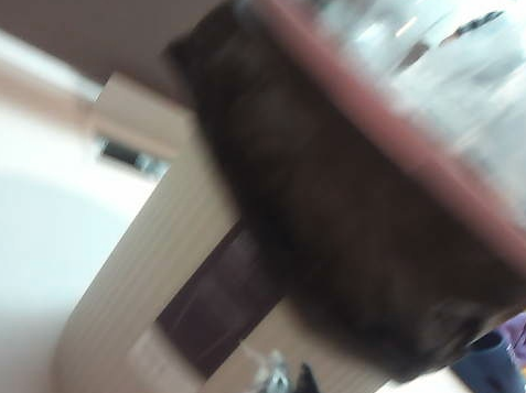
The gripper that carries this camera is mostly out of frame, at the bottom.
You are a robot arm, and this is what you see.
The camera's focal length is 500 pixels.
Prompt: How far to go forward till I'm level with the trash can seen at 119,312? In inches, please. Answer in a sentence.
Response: Along the gripper's pointing direction, the trash can seen at 119,312 lies ahead of the fingertips by 6.2 inches.

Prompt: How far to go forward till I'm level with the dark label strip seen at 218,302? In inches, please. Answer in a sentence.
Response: Along the gripper's pointing direction, the dark label strip seen at 218,302 lies ahead of the fingertips by 5.3 inches.

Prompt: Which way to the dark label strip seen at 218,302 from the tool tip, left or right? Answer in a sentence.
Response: Aligning the TCP with the dark label strip seen at 218,302 requires a shift to the left.

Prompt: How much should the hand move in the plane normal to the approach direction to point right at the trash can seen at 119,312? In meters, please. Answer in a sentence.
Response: The sideways and vertical offset from the gripper's axis to the trash can seen at 119,312 is 0.122 meters left and 0.132 meters down.

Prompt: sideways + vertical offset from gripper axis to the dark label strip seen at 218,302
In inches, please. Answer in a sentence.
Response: Aligning the claw with the dark label strip seen at 218,302 in the gripper's frame takes 2.2 inches left and 4.1 inches down.

